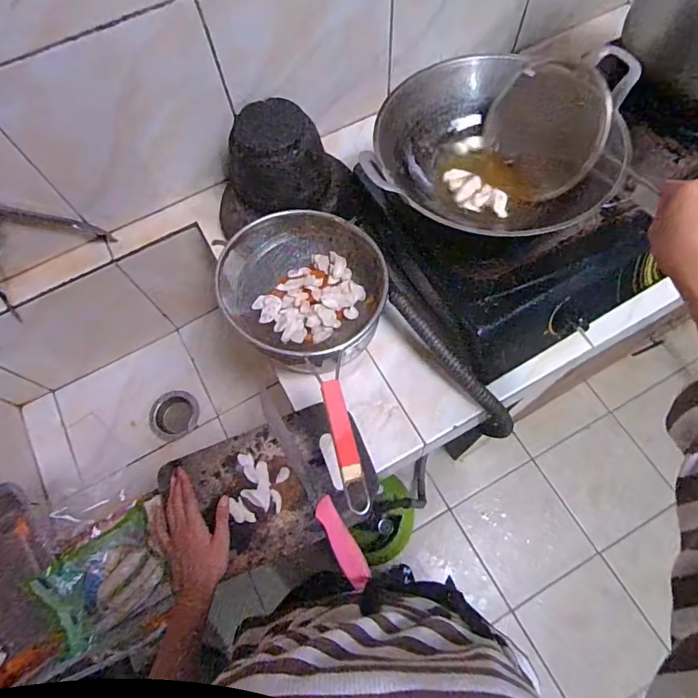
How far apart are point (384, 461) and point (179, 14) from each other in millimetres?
643

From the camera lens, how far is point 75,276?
748 mm

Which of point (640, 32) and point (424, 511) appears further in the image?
point (424, 511)

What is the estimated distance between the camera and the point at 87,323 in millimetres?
857

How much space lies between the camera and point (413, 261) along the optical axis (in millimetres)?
639

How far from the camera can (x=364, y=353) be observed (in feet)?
2.204

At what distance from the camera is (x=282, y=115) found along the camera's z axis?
0.651 meters

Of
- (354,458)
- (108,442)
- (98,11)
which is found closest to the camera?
(354,458)

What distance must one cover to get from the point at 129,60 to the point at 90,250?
1.033ft

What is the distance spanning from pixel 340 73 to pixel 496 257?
42.1 centimetres

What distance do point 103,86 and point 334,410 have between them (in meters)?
0.532

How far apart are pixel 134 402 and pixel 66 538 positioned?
1.319 feet

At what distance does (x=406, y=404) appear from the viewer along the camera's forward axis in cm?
65.6

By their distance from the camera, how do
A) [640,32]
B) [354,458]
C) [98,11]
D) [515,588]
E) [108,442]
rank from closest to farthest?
[354,458] → [98,11] → [640,32] → [108,442] → [515,588]

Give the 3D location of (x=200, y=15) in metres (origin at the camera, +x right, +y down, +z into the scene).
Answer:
(-0.194, -0.435, 0.583)

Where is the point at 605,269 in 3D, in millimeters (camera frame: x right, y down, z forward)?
(348, -108, 609)

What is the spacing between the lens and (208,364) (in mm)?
973

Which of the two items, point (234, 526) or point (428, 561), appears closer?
point (234, 526)

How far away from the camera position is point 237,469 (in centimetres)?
60.7

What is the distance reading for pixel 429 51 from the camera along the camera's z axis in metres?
0.797

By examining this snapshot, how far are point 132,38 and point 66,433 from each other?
71.8 centimetres

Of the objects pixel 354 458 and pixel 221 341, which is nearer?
pixel 354 458

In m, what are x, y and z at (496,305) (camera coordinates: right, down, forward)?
(0.197, -0.057, 0.598)
